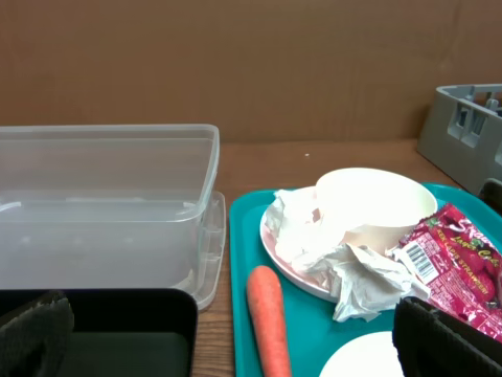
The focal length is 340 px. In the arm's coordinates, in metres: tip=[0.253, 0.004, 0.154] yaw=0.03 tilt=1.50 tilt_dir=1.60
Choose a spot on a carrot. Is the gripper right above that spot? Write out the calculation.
Carrot: pixel (267, 320)
Spot straight below the gripper: below the image
Error right in the image ≈ 0.025 m
Error up in the image ≈ 0.109 m
Image right, in the arm's axes = (cos(yaw), sin(yaw)) = (cos(0.03), sin(0.03)) = (1.000, 0.030)
Image up, in the arm's axes = (-sin(yaw), cos(yaw)) = (-0.030, 1.000)
Move = error right × image right + error up × image up = 0.025 × (1.000, 0.030) + 0.109 × (-0.030, 1.000) = (0.022, 0.110) m
New position = tip + move = (0.253, 0.004) + (0.022, 0.110) = (0.275, 0.114) m
Distance to move = √(0.022² + 0.110²) = 0.112 m
Lined up (within 0.02 m)? 0.112 ≥ 0.02, so no
